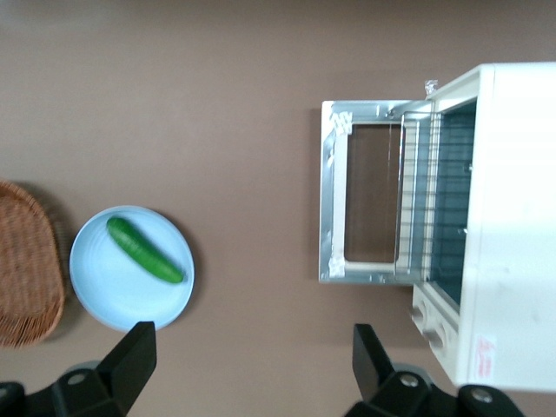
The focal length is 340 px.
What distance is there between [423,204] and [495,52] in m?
0.264

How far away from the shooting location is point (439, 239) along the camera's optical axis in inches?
20.18

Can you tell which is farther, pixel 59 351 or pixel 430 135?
pixel 59 351

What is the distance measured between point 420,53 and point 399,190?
22.1cm

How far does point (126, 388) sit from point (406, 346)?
589 millimetres

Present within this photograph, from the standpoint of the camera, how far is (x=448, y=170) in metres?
0.494

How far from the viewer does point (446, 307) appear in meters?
0.410

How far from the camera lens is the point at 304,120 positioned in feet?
1.825

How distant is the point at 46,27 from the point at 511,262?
2.525 ft

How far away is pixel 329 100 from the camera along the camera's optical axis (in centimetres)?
54.9

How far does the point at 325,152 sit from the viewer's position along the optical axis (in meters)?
0.526

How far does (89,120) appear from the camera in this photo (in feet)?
1.900

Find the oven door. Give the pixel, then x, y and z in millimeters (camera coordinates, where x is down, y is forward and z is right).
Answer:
[362,191], at (-30, 568, 137)

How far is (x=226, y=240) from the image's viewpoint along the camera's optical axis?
1.944 ft

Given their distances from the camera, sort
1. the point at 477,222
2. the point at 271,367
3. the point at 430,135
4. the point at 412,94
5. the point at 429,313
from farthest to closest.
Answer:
the point at 271,367, the point at 412,94, the point at 430,135, the point at 429,313, the point at 477,222

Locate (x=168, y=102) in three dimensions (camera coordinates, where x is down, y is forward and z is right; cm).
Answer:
(-18.2, 56.6, -19.3)

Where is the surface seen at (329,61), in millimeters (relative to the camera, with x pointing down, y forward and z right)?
(-240, 540, 77)

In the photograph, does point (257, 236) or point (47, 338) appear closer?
point (257, 236)

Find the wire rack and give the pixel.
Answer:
(430, 196)
